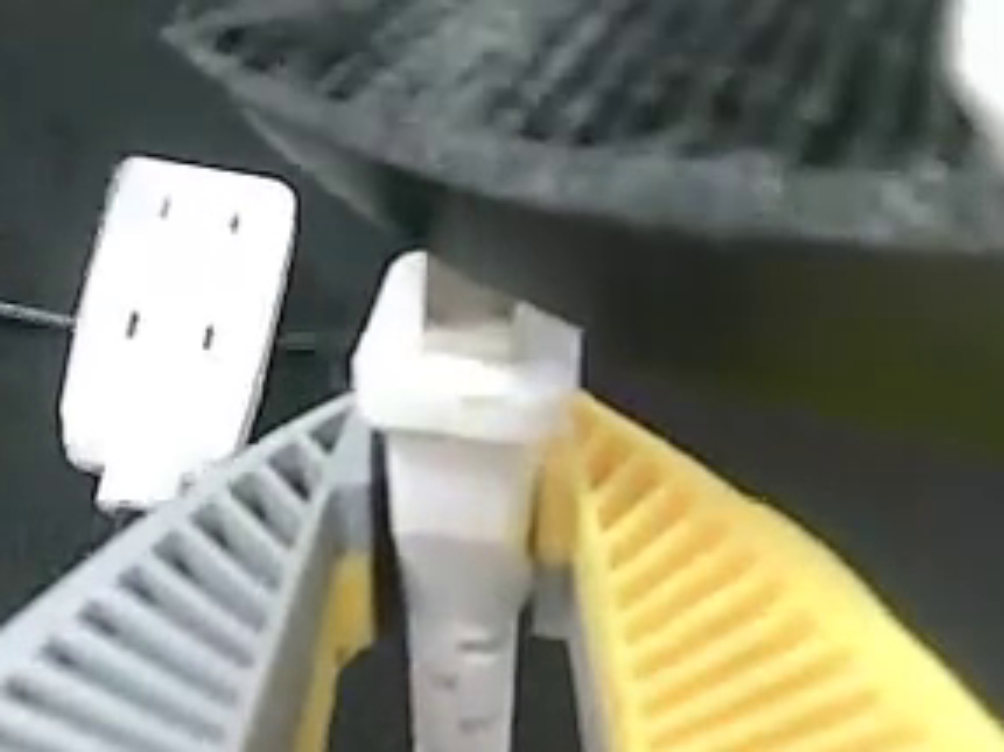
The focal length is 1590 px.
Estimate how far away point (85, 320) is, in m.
0.271
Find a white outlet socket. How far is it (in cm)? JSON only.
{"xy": [183, 323], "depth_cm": 27.1}
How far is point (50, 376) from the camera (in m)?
0.287
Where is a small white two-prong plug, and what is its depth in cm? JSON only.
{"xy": [453, 533], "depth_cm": 11.9}
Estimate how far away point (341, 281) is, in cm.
31.3
